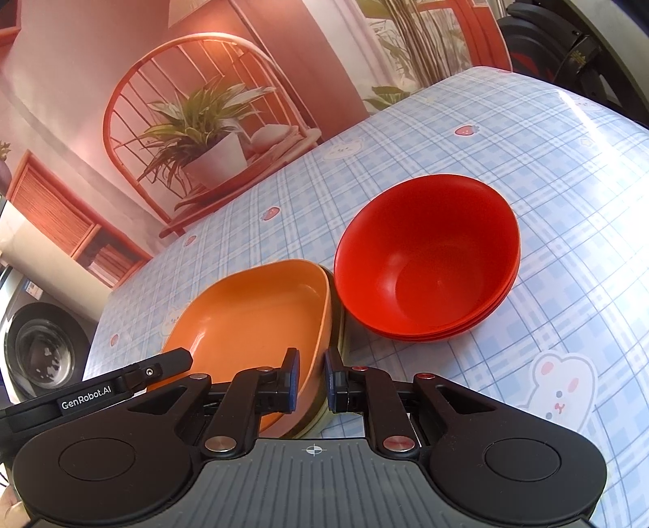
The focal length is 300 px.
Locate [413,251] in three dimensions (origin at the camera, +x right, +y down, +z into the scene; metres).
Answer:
(0.078, -0.024, 0.222)

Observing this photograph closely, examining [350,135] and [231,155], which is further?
[231,155]

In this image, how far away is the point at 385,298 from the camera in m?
0.213

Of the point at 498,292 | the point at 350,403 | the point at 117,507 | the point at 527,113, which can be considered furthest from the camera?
the point at 527,113

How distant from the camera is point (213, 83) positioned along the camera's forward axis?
48.1cm

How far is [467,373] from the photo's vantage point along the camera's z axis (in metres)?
0.168

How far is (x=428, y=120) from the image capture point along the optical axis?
349 millimetres

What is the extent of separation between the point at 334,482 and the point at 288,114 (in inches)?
25.64

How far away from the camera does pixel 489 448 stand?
1.92 inches

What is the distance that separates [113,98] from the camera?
1.440 ft

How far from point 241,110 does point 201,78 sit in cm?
11.2

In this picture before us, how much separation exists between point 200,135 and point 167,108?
98 mm

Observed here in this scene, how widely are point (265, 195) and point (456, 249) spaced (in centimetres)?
32.3

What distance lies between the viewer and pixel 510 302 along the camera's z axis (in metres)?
0.175

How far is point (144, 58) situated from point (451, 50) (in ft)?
2.095

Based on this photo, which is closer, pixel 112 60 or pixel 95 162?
pixel 112 60

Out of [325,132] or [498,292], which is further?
[325,132]

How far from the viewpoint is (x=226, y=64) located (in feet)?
1.502

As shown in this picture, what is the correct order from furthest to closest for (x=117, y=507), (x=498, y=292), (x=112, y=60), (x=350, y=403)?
(x=112, y=60), (x=498, y=292), (x=350, y=403), (x=117, y=507)

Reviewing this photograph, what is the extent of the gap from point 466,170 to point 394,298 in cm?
16.4

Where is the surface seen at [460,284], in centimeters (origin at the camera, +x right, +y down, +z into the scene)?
(10.4, 0.1, 19.4)

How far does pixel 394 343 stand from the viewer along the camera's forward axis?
20.9 cm

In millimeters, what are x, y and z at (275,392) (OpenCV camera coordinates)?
(-11, 34, 90)
